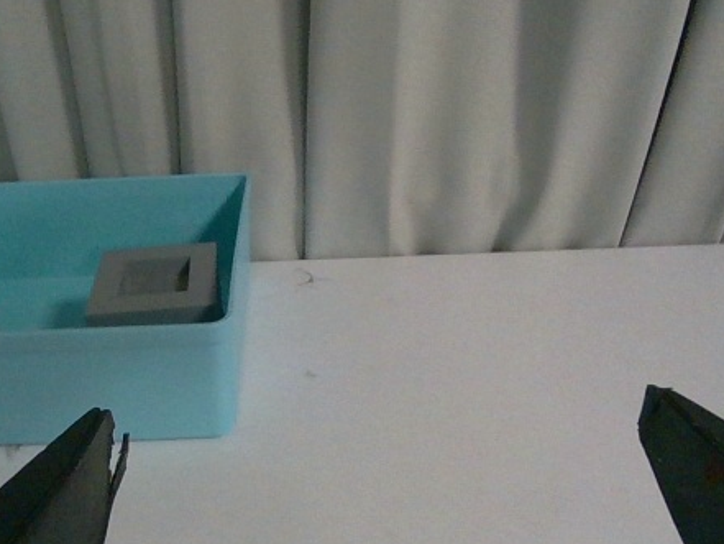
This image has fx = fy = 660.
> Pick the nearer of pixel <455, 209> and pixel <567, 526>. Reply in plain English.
Weighing pixel <455, 209> against pixel <567, 526> for camera distance, the nearer is pixel <567, 526>.
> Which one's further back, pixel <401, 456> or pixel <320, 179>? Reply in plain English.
For pixel <401, 456> versus pixel <320, 179>, the deeper object is pixel <320, 179>.
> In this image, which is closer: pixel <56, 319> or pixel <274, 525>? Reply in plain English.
Out of pixel <56, 319> and pixel <274, 525>, closest to the camera is pixel <274, 525>.
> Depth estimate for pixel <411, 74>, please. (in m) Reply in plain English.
The camera is separated from pixel <411, 74> by 0.560 m.
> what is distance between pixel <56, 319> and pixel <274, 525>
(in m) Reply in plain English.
Straight-line distance, pixel <56, 319> to pixel <274, 525>: 0.298 m.
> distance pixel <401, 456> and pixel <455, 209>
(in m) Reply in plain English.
The 3D distance between pixel <401, 456> and pixel <455, 209> comes to 0.288 m.
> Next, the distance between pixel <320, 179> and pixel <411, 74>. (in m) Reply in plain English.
The vector from pixel <320, 179> to pixel <411, 74> has a length of 0.124 m.
